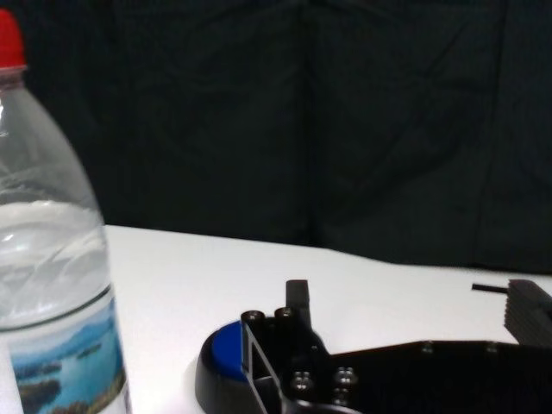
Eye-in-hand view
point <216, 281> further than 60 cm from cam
nope
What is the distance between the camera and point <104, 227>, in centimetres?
About 63.2 cm.
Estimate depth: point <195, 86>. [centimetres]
It's roughly 52.9 cm from the lens.
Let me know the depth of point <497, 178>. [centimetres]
I'd say 46.8 cm.
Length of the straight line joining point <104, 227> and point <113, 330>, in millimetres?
Just about 453 mm.
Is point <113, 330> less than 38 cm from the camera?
yep
